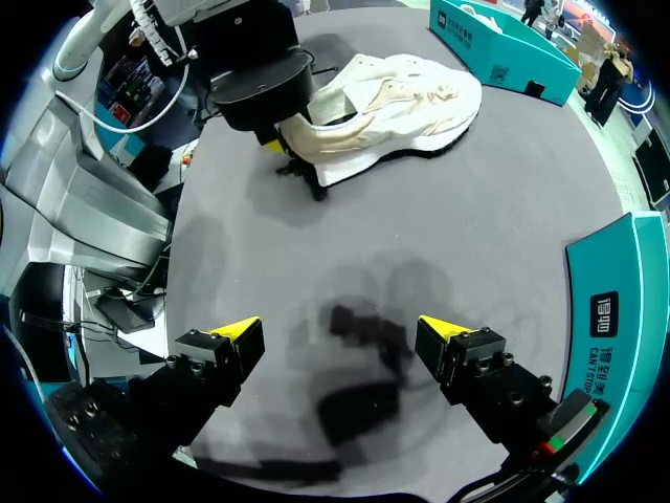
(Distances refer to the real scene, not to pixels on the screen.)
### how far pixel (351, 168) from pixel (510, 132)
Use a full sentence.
Pixel (510, 132) lies at a distance from pixel (351, 168) of about 29.6 centimetres.

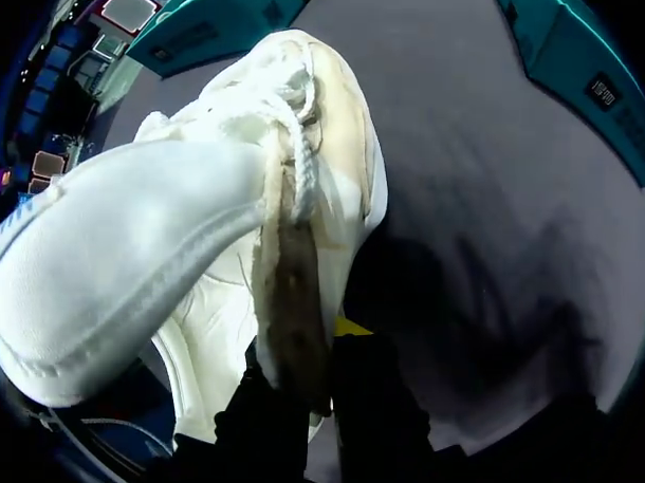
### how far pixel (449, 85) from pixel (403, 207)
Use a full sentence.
Pixel (403, 207) lies at a distance from pixel (449, 85) of about 15.1 centimetres.

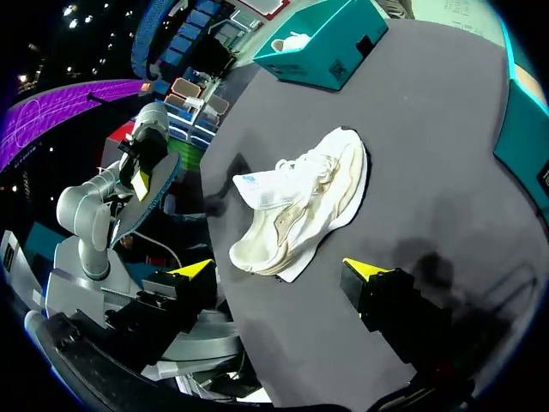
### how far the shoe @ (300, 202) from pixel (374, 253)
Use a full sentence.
Pixel (374, 253) lies at a distance from the shoe @ (300, 202) of about 13.1 centimetres.

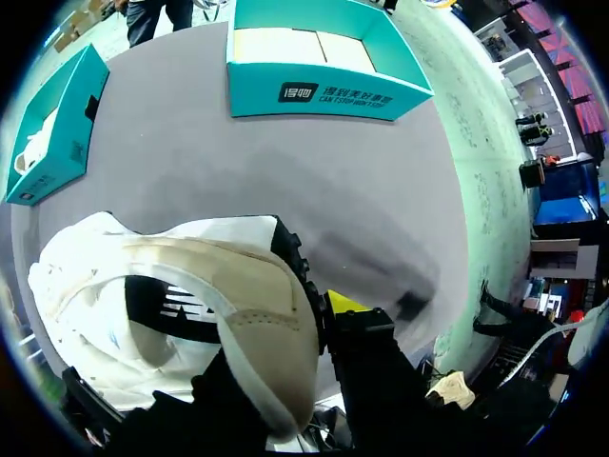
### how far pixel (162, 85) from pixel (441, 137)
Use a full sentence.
Pixel (441, 137) lies at a distance from pixel (162, 85) of about 73.6 centimetres.

